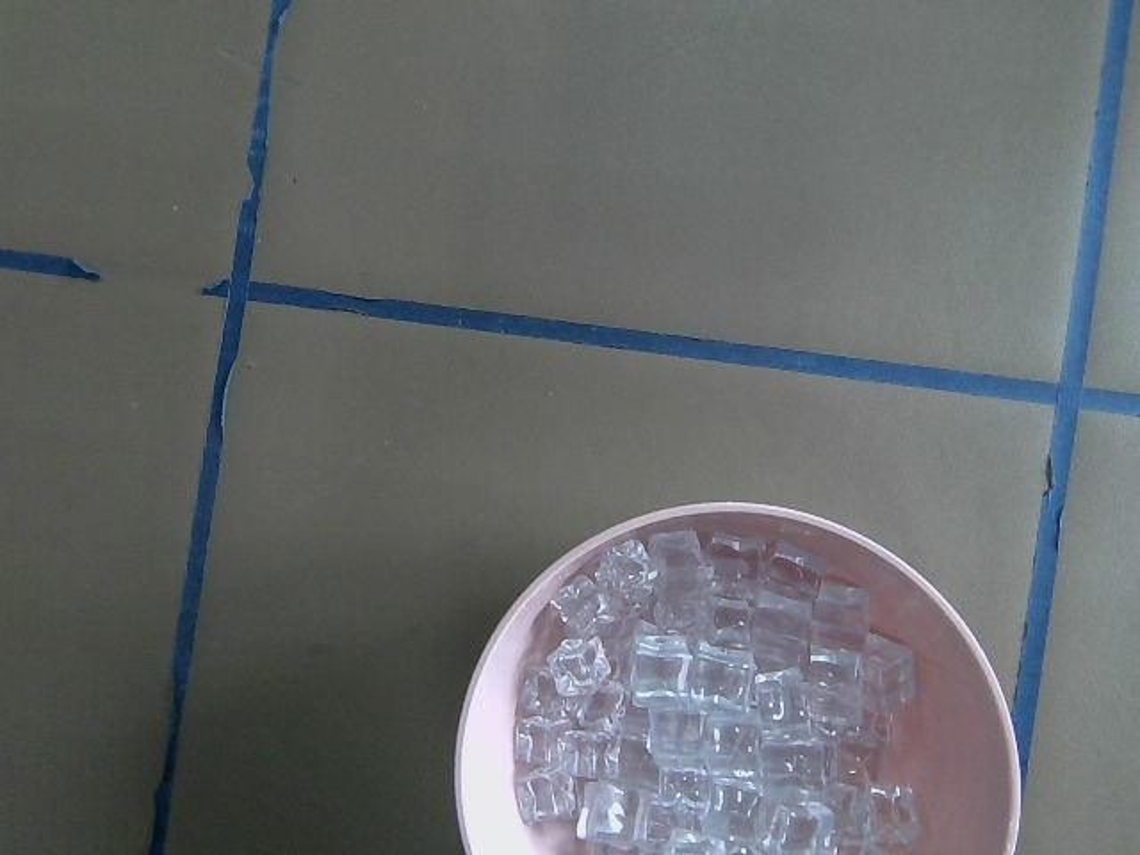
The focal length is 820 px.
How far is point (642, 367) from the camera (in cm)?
39.8
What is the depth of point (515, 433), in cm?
40.3
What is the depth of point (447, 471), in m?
0.41
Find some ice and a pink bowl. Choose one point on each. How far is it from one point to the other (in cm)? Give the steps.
Ice: at (579, 667), depth: about 34.6 cm
Pink bowl: at (955, 752), depth: about 31.9 cm
Offset in the image plane: about 14.8 cm
Depth offset = 34.6 - 31.9 = 2.7 cm
Distance = sqrt(offset in the image plane^2 + depth offset^2) = sqrt(14.8^2 + 2.7^2) = 15.0 cm
